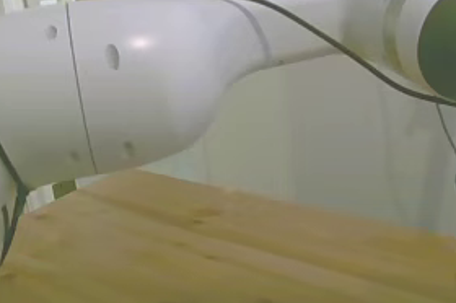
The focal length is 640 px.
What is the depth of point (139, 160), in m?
0.376
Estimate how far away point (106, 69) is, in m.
0.344
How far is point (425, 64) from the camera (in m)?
0.410
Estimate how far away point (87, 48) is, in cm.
34.5
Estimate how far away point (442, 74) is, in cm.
40.9
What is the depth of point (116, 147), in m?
0.359
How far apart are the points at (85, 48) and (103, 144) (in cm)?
5.4
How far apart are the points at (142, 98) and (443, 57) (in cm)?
19.1
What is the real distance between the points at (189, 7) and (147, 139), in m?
0.086
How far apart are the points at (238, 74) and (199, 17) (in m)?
0.093
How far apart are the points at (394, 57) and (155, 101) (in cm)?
18.2
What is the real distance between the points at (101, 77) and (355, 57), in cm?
24.7
